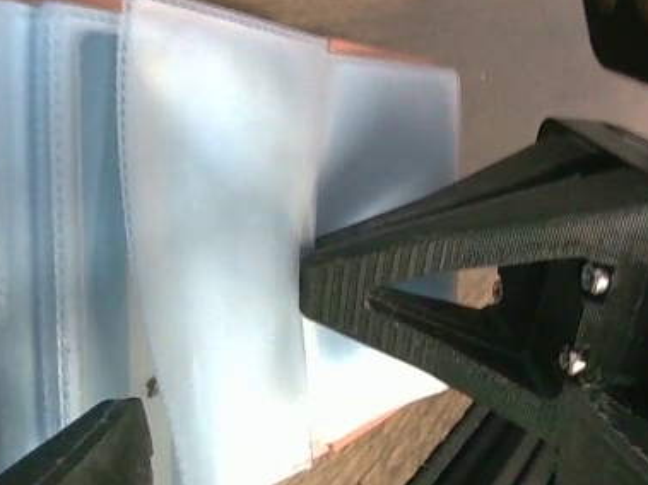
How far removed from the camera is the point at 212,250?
0.128 meters

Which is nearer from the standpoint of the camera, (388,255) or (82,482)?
(82,482)

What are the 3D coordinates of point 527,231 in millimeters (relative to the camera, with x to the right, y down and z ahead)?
(42, -2, 138)

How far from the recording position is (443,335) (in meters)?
0.157

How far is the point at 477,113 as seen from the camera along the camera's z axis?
0.247 metres

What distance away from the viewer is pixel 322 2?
0.166m

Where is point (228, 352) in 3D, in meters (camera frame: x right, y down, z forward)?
(-0.019, 0.021, 0.135)

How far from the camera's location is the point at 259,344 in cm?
14.2

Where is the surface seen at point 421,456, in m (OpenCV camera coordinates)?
(0.033, 0.072, 0.229)

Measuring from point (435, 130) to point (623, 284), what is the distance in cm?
7.7

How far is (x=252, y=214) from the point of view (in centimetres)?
13.5

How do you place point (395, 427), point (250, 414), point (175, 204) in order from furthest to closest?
point (395, 427)
point (250, 414)
point (175, 204)

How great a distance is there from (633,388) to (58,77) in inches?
5.27

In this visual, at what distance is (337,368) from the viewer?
0.169 m

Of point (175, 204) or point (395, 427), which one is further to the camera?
point (395, 427)

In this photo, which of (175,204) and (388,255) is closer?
(175,204)

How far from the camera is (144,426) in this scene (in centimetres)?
9.8

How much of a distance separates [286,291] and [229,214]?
25 mm

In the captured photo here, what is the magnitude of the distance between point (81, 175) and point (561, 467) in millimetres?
83

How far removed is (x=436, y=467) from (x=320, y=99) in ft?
0.495

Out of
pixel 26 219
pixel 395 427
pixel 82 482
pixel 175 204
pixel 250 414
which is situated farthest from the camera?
pixel 395 427

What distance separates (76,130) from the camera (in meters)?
0.103

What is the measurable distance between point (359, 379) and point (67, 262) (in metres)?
0.094
